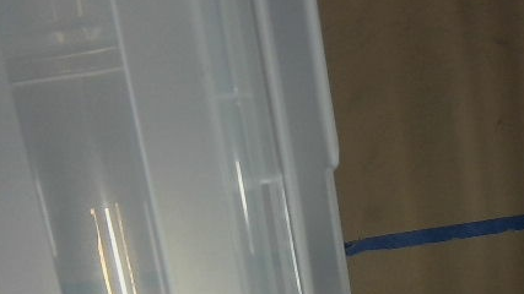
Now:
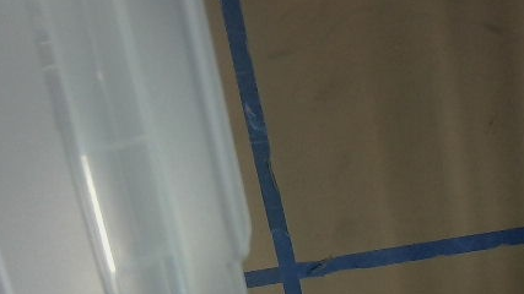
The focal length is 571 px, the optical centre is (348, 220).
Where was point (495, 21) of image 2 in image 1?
[502, 36]
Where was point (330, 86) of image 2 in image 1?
[362, 89]
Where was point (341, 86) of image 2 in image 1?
[372, 89]
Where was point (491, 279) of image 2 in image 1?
[499, 261]
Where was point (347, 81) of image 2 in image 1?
[377, 85]
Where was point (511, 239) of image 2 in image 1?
[516, 225]
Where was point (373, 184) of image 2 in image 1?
[397, 174]
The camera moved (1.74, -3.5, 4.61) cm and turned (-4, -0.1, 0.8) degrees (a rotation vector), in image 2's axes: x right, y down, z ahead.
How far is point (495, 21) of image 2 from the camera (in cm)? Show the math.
Match in image 1: (502, 36)
Lens distortion: small
Without the rotation = (502, 36) rotated by (4, 0.1, -0.8) degrees = (504, -11)
Disparity in y = -11 - 21 = -32 px
Pixels from centre = -11 - 220 = -231 px
Depth = (focal length × move down - pixels from centre × move ahead) / disparity = (571 × (-3.5) - (-231) × 4.61) / (-32) = (-1998.5 - (-1064.91)) / (-32) = -933.59 / (-32) = 29.2 cm
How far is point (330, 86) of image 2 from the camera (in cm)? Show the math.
Match in image 1: (362, 89)
Lens distortion: small
Without the rotation = (362, 89) rotated by (4, 0.1, -0.8) degrees = (361, 46)
Disparity in y = 46 - 86 = -40 px
Pixels from centre = 46 - 220 = -174 px
Depth = (focal length × move down - pixels from centre × move ahead) / disparity = (571 × (-3.5) - (-174) × 4.61) / (-40) = (-1998.5 - (-802.14)) / (-40) = -1196.36 / (-40) = 29.9 cm
